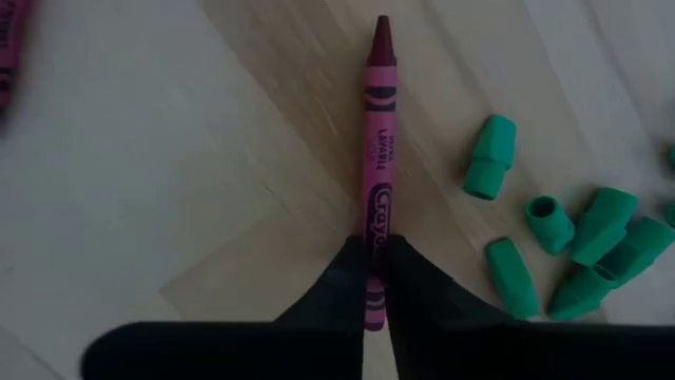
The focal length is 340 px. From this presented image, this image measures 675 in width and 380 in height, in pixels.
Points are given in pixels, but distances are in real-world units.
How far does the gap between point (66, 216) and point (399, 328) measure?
0.097 metres

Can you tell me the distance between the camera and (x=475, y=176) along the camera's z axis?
93 mm

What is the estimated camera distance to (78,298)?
104mm

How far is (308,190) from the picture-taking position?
98mm

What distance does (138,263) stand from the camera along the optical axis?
10.2cm

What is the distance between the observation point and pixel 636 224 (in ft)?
0.344

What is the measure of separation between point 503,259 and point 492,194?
0.024 meters

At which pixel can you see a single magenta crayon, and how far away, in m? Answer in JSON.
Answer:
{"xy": [379, 158], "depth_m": 0.090}

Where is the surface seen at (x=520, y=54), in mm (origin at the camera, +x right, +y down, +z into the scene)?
(48, -37, 91)

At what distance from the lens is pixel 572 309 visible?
4.24 inches

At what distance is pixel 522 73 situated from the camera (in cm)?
9.2

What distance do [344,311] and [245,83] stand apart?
0.206 ft

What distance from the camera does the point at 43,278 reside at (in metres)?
0.102

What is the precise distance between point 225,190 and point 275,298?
38 mm

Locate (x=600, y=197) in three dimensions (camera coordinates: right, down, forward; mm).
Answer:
(77, 2, 101)
